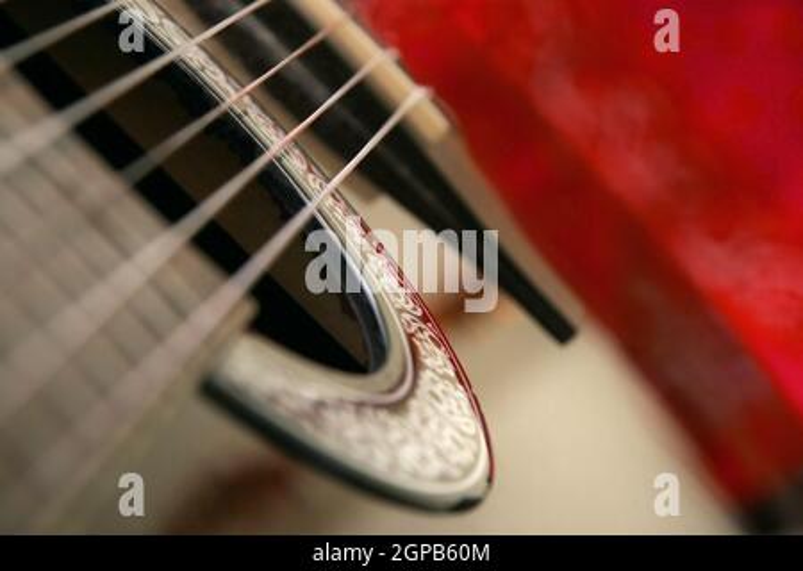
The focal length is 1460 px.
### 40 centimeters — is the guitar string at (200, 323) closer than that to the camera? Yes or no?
No

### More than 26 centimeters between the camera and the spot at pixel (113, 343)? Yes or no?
Yes

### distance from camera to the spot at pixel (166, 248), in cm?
Roughly 55.7 centimeters

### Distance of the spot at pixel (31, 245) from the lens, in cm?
Roughly 51.7 centimeters

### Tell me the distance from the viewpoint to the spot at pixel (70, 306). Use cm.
Roughly 50.6 centimeters

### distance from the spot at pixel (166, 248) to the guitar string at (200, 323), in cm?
Roughly 4.3 centimeters

